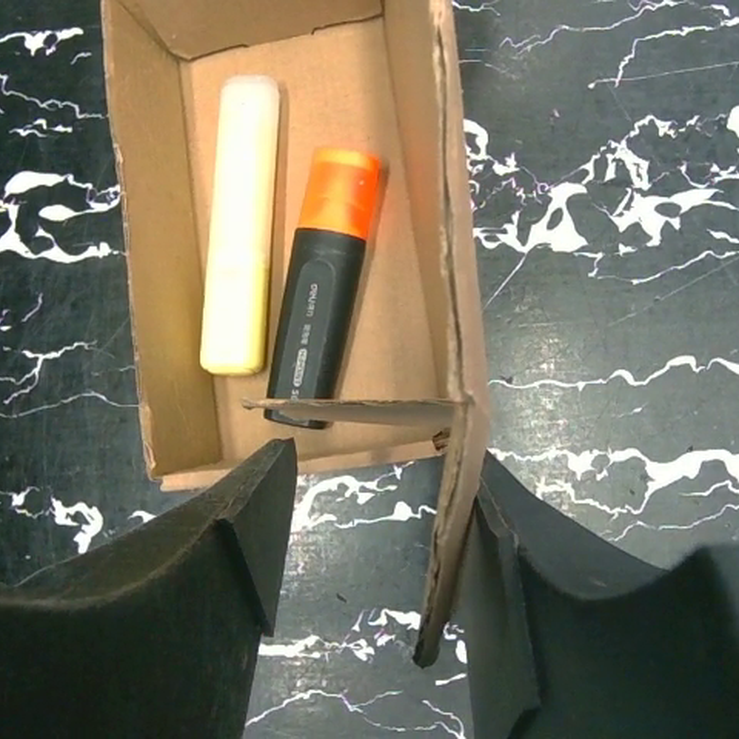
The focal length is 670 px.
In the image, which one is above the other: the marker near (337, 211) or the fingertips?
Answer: The marker near (337, 211) appears above the fingertips in the image.
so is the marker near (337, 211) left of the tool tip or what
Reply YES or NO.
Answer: YES.
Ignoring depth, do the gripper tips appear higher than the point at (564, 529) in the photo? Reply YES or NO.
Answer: YES.
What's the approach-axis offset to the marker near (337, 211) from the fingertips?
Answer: Estimated 12 cm.
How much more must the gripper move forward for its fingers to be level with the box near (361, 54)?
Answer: Estimated 19 cm.
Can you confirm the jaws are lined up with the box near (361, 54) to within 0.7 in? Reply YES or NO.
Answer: YES.
